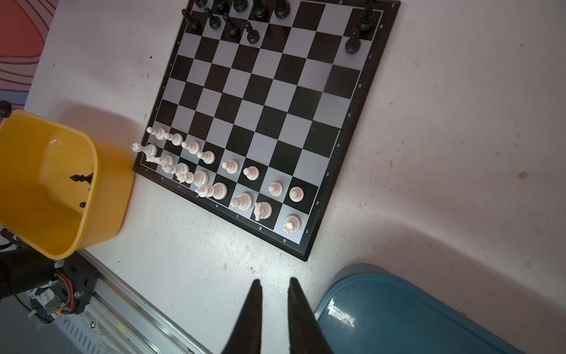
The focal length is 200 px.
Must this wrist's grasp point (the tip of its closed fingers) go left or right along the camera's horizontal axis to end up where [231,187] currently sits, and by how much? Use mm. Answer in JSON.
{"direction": "left", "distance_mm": 51}

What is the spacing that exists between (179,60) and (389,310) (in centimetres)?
36.8

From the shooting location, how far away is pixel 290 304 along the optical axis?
0.256 ft

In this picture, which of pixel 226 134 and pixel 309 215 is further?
pixel 226 134

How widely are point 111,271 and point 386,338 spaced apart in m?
0.388

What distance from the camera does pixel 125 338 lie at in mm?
298

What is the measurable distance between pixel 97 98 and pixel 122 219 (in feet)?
0.703

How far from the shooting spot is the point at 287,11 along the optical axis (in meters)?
0.244

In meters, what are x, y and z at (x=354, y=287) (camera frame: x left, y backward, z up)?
(-0.067, -0.161, -0.085)

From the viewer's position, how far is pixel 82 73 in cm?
37.6

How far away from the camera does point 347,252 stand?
22.3cm

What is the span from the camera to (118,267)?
0.316 m

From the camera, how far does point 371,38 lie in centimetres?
21.8

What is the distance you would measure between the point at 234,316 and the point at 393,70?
1.115 feet

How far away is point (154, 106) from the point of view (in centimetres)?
29.7

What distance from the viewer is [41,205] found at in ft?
1.183

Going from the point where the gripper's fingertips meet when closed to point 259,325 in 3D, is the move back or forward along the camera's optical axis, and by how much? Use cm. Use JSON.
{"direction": "back", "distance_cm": 2.6}

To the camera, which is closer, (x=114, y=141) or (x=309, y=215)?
(x=309, y=215)

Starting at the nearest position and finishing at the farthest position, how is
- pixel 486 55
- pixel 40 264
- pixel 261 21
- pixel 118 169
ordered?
pixel 486 55
pixel 261 21
pixel 118 169
pixel 40 264

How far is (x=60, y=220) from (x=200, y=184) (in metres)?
0.294

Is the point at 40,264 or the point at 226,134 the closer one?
the point at 226,134

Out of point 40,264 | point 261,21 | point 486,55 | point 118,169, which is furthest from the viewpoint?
point 40,264

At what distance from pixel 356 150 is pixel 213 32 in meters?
0.245

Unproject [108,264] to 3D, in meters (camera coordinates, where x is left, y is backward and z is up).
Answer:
(0.265, -0.322, -0.134)

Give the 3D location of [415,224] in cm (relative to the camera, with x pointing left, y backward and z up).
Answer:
(-15.0, -20.7, -4.7)

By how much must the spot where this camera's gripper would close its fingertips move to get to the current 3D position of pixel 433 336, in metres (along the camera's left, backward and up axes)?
(-0.125, -0.058, -0.065)

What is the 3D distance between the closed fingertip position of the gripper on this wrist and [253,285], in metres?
0.012
